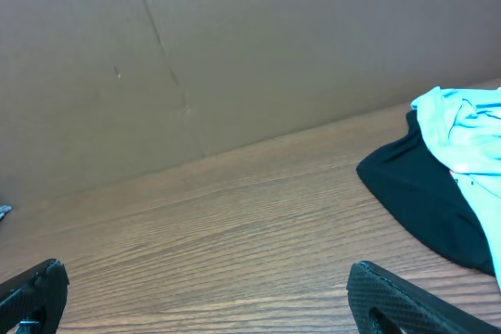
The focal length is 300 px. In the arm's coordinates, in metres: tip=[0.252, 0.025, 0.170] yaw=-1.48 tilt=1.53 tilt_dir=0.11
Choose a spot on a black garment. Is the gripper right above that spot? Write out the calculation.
Black garment: at (419, 200)
Going straight down, the gripper lands: below the picture
Error right in the picture ≈ 0.181 m
Error up in the picture ≈ 0.204 m
Picture right, in the arm's axes = (cos(yaw), sin(yaw)) = (cos(-1.48), sin(-1.48)) = (0.091, -0.996)
Picture up, in the arm's axes = (-sin(yaw), cos(yaw)) = (0.996, 0.091)
Move = error right × picture right + error up × picture up = 0.181 × (0.091, -0.996) + 0.204 × (0.996, 0.091) = (0.220, -0.162) m
Target = tip + move = (0.252, 0.025) + (0.220, -0.162) = (0.472, -0.137) m
Distance to move = √(0.220² + (-0.162)²) = 0.273 m
Lined up (within 0.02 m)? 0.273 ≥ 0.02, so no
